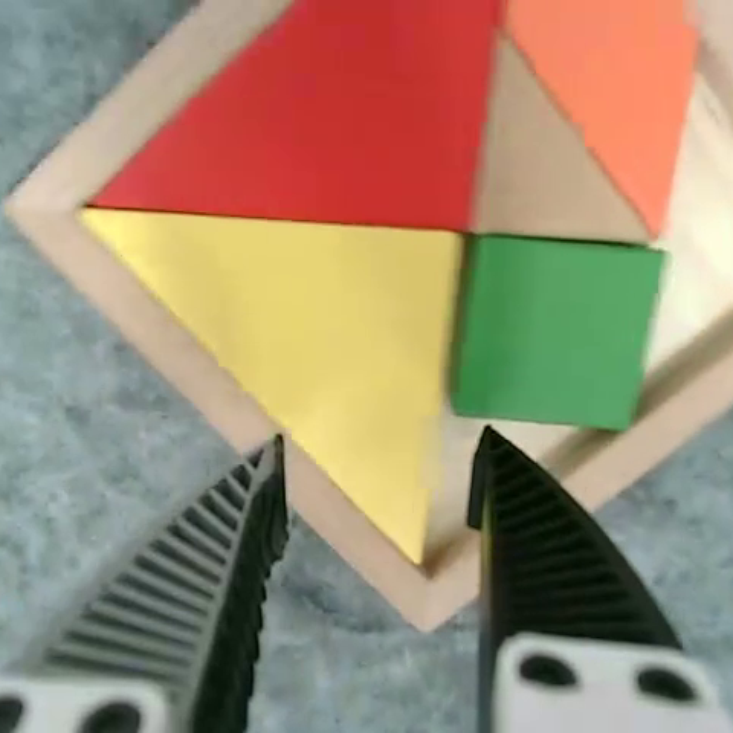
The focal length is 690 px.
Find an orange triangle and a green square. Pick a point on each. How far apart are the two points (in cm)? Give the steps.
Orange triangle: pixel (611, 84), depth ≈ 12.2 cm
Green square: pixel (553, 329), depth ≈ 13.3 cm
Offset in the image plane ≈ 4.3 cm
Depth offset = 13.3 - 12.2 = 1.1 cm
Straight-line distance = √(offset in the image plane² + depth offset²) = √(4.3² + 1.1²) = 4.4 cm
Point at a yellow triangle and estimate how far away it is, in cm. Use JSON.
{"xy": [312, 319], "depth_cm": 13.3}
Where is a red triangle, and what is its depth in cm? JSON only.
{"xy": [318, 113], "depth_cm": 12.3}
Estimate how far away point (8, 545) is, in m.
0.15
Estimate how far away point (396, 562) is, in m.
0.15
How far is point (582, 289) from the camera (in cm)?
13.1
